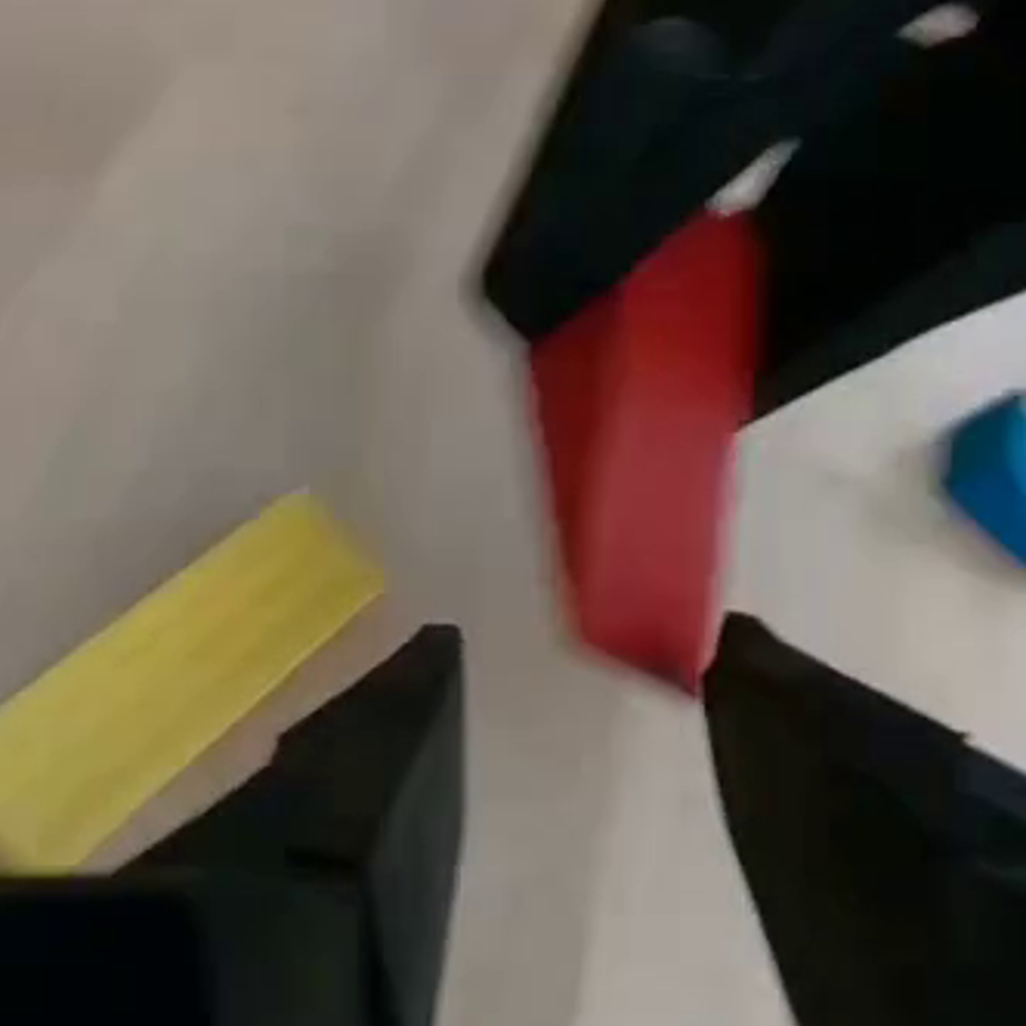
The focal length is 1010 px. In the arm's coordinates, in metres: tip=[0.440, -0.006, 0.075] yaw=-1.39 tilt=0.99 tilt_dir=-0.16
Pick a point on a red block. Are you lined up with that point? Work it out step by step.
Red block: at (644, 372)
Going straight down, the gripper lands at: (588, 656)
Offset right in the image ≈ -0.001 m
Offset up in the image ≈ 0.029 m
Image right, in the arm's axes = (cos(yaw), sin(yaw)) = (cos(-1.39), sin(-1.39)) = (0.180, -0.984)
Image up, in the arm's axes = (-sin(yaw), cos(yaw)) = (0.984, 0.180)
Move = offset right · image right + offset up · image up = -0.001 · (0.180, -0.984) + 0.029 · (0.984, 0.180) = (0.028, 0.006) m
New position = tip + move = (0.440, -0.006) + (0.028, 0.006) = (0.468, 0.000) m
Distance to move = √(0.028² + 0.006²) = 0.029 m
Lined up (within 0.02 m)? 0.029 ≥ 0.02, so no
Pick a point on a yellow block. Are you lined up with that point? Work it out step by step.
Yellow block: at (72, 755)
Going straight down, the gripper lands at: (588, 656)
Offset right in the image ≈ -0.045 m
Offset up in the image ≈ 0.001 m
Image right, in the arm's axes = (cos(yaw), sin(yaw)) = (cos(-1.39), sin(-1.39)) = (0.180, -0.984)
Image up, in the arm's axes = (-sin(yaw), cos(yaw)) = (0.984, 0.180)
Move = offset right · image right + offset up · image up = -0.045 · (0.180, -0.984) + 0.001 · (0.984, 0.180) = (-0.007, 0.044) m
New position = tip + move = (0.440, -0.006) + (-0.007, 0.044) = (0.433, 0.038) m
Distance to move = √((-0.007)² + 0.044²) = 0.045 m
Lined up (within 0.02 m)? 0.045 ≥ 0.02, so no
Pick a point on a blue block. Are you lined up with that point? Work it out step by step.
Blue block: at (1009, 483)
Going straight down, the gripper lands at: (588, 656)
Offset right in the image ≈ 0.182 m
Offset up in the image ≈ 0.107 m
Image right, in the arm's axes = (cos(yaw), sin(yaw)) = (cos(-1.39), sin(-1.39)) = (0.180, -0.984)
Image up, in the arm's axes = (-sin(yaw), cos(yaw)) = (0.984, 0.180)
Move = offset right · image right + offset up · image up = 0.182 · (0.180, -0.984) + 0.107 · (0.984, 0.180) = (0.138, -0.160) m
New position = tip + move = (0.440, -0.006) + (0.138, -0.160) = (0.578, -0.166) m
Distance to move = √(0.138² + (-0.160)²) = 0.211 m
Lined up (within 0.02 m)? 0.211 ≥ 0.02, so no
